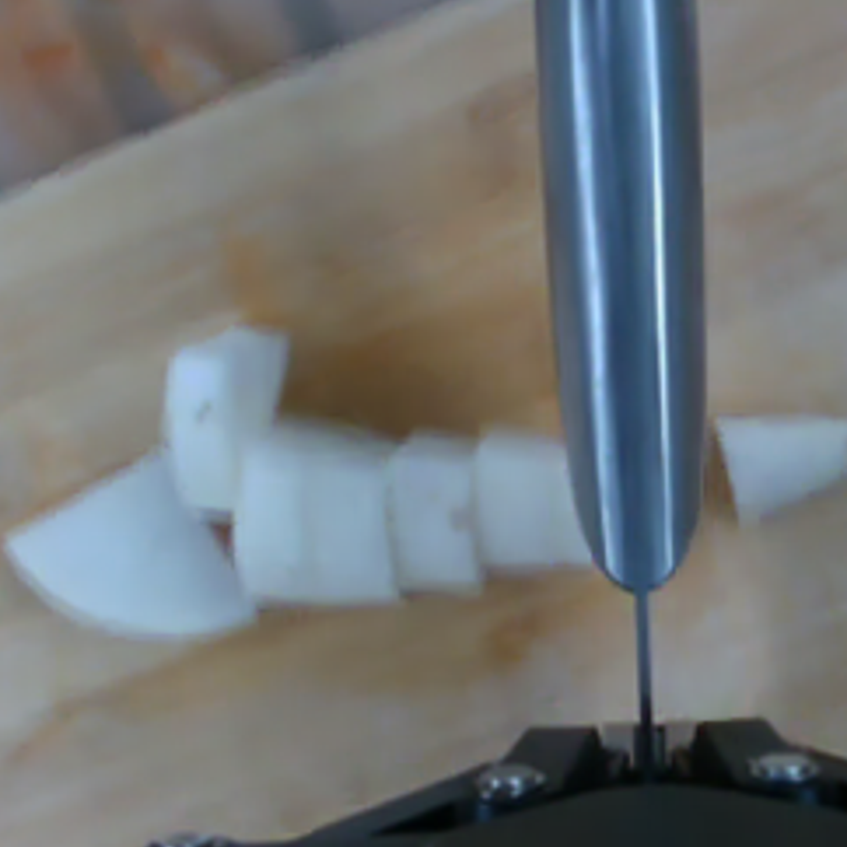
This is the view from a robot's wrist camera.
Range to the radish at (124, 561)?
It's about 12.4 inches away.
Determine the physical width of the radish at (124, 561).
It measures about 1.3 inches.
